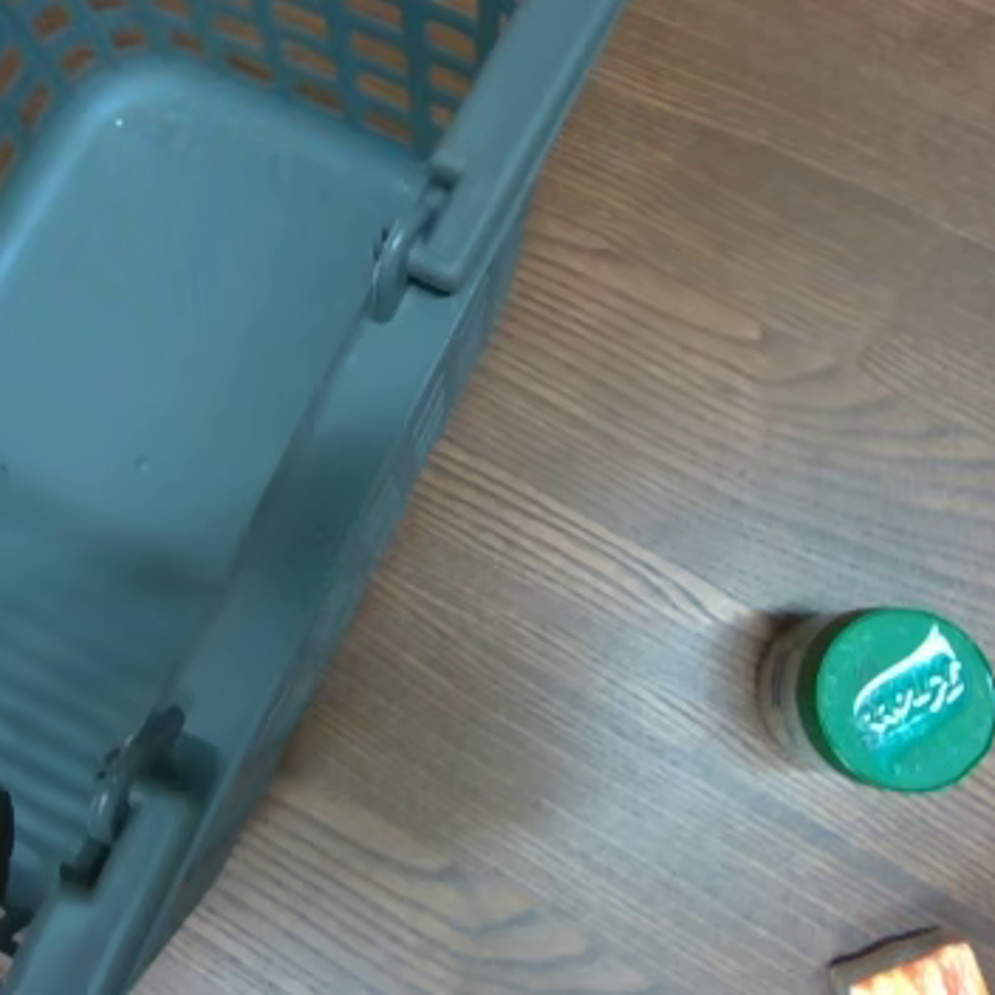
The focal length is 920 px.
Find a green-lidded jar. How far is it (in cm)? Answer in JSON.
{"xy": [874, 674], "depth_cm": 32.6}
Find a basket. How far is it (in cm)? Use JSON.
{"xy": [57, 241], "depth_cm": 44.4}
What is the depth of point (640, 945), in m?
0.39
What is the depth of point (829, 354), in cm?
43.6
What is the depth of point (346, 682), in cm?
41.4
